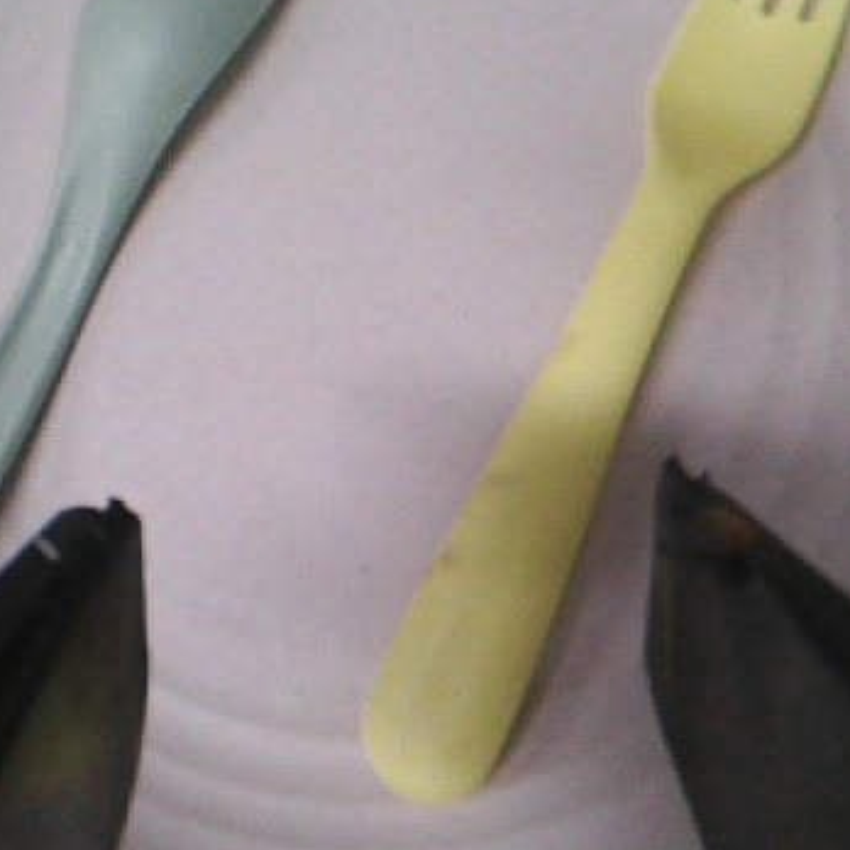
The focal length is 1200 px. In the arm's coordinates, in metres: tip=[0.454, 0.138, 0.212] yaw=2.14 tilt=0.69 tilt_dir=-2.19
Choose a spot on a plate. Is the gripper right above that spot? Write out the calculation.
Plate: pixel (374, 262)
Spot straight below the gripper: (539, 587)
Error right in the image ≈ -0.028 m
Error up in the image ≈ 0.057 m
Image right, in the arm's axes = (cos(yaw), sin(yaw)) = (cos(2.14), sin(2.14)) = (-0.539, 0.842)
Image up, in the arm's axes = (-sin(yaw), cos(yaw)) = (-0.842, -0.539)
Move = error right · image right + error up · image up = -0.028 · (-0.539, 0.842) + 0.057 · (-0.842, -0.539) = (-0.033, -0.054) m
New position = tip + move = (0.454, 0.138) + (-0.033, -0.054) = (0.421, 0.084) m
Distance to move = √((-0.033)² + (-0.054)²) = 0.063 m
Lined up (within 0.02 m)? 0.063 ≥ 0.02, so no
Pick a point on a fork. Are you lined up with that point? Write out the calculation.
Fork: pixel (631, 308)
Spot straight below the gripper: (539, 587)
Error right in the image ≈ 0.017 m
Error up in the image ≈ 0.043 m
Image right, in the arm's axes = (cos(yaw), sin(yaw)) = (cos(2.14), sin(2.14)) = (-0.539, 0.842)
Image up, in the arm's axes = (-sin(yaw), cos(yaw)) = (-0.842, -0.539)
Move = error right · image right + error up · image up = 0.017 · (-0.539, 0.842) + 0.043 · (-0.842, -0.539) = (-0.045, -0.009) m
New position = tip + move = (0.454, 0.138) + (-0.045, -0.009) = (0.409, 0.129) m
Distance to move = √((-0.045)² + (-0.009)²) = 0.046 m
Lined up (within 0.02 m)? 0.046 ≥ 0.02, so no
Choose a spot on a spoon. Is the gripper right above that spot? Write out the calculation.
Spoon: pixel (94, 201)
Spot straight below the gripper: (539, 587)
Error right in the image ≈ -0.078 m
Error up in the image ≈ 0.070 m
Image right, in the arm's axes = (cos(yaw), sin(yaw)) = (cos(2.14), sin(2.14)) = (-0.539, 0.842)
Image up, in the arm's axes = (-sin(yaw), cos(yaw)) = (-0.842, -0.539)
Move = error right · image right + error up · image up = -0.078 · (-0.539, 0.842) + 0.070 · (-0.842, -0.539) = (-0.017, -0.103) m
New position = tip + move = (0.454, 0.138) + (-0.017, -0.103) = (0.437, 0.035) m
Distance to move = √((-0.017)² + (-0.103)²) = 0.104 m
Lined up (within 0.02 m)? 0.104 ≥ 0.02, so no
